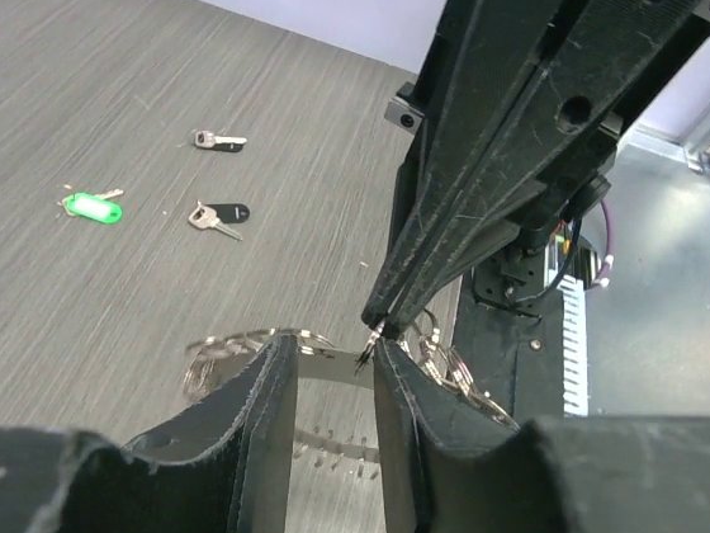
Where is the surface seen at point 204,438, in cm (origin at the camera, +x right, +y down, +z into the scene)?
(-2.2, 2.5, 7.1)

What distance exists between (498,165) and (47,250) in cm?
40.5

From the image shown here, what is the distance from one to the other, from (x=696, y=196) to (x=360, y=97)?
45.2 centimetres

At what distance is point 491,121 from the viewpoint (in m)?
0.139

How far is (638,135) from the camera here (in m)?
0.698

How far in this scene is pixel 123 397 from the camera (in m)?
0.354

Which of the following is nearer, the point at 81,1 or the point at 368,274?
the point at 368,274

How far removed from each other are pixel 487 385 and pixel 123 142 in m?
0.423

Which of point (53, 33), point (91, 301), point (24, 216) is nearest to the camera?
point (91, 301)

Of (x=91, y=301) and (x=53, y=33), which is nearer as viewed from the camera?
(x=91, y=301)

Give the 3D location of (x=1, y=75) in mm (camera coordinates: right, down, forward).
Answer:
(-376, -203, 523)

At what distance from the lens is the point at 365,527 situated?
0.337m

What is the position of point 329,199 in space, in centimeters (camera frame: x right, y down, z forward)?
(-2.7, -6.8, 51.5)

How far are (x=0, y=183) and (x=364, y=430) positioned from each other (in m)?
0.390

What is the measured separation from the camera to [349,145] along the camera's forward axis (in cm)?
57.3

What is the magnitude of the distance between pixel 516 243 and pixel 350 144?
0.709 ft

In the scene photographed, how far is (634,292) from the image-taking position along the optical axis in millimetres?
524

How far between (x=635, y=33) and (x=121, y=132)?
1.649ft

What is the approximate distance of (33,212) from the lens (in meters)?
0.431

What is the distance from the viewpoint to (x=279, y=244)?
1.534ft

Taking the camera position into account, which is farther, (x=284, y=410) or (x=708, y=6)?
(x=708, y=6)

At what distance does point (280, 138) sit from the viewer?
556mm

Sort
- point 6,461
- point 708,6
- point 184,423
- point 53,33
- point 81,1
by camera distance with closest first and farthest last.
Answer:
1. point 6,461
2. point 184,423
3. point 708,6
4. point 53,33
5. point 81,1
